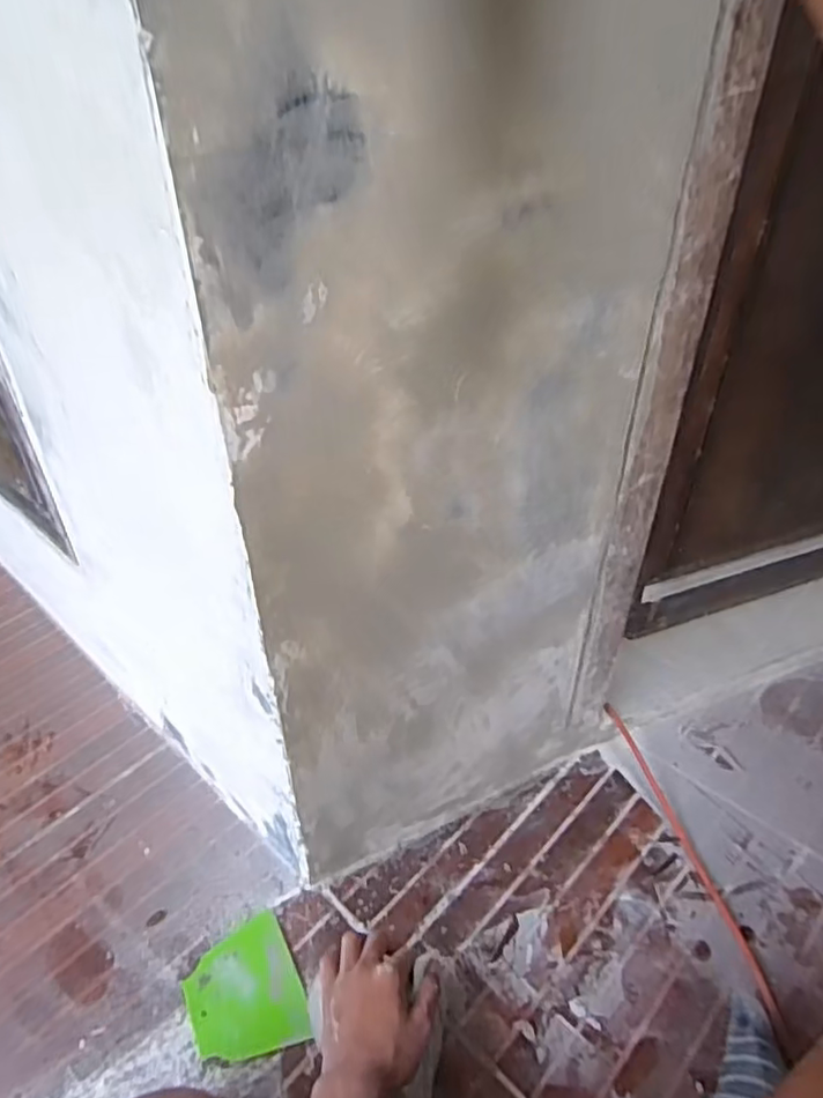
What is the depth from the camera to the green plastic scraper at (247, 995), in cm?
68.0
